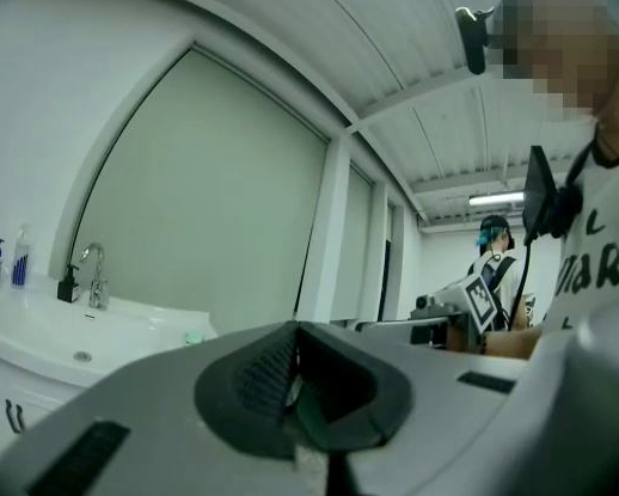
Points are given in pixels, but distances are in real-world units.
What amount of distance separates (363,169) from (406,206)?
1.25 meters

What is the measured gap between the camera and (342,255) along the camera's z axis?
1.82 m

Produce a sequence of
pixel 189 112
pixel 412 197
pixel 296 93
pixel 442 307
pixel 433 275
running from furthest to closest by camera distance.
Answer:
1. pixel 433 275
2. pixel 412 197
3. pixel 296 93
4. pixel 189 112
5. pixel 442 307

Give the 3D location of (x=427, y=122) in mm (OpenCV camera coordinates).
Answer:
(1291, -1323, 1505)

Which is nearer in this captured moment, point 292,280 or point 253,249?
point 253,249

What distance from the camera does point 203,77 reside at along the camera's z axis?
0.84 meters

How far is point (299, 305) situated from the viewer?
1.46m

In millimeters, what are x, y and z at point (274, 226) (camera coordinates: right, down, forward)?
(-260, -158, 1306)

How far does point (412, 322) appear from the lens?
0.18m

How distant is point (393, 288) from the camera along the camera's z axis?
2.56 metres

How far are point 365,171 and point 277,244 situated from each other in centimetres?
157.2

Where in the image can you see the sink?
(75, 348)

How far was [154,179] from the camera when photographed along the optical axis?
0.74 metres

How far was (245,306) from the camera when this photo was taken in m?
1.15

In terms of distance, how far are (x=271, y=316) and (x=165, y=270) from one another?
78.8cm

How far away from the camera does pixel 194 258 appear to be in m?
0.92

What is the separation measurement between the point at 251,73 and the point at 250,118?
0.45 metres

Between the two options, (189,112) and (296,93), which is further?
(296,93)
